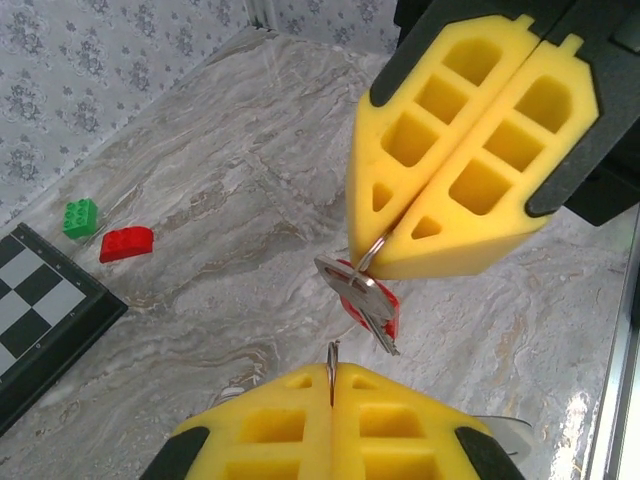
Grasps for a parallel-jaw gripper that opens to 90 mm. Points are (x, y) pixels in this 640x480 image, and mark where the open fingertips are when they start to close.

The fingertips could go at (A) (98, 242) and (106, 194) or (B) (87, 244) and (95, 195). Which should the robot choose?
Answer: B

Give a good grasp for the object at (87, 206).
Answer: [[58, 231], [109, 211]]

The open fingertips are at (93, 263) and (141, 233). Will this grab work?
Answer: No

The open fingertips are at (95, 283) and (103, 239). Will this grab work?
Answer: No

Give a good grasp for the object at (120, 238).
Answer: [[123, 271], [134, 221]]

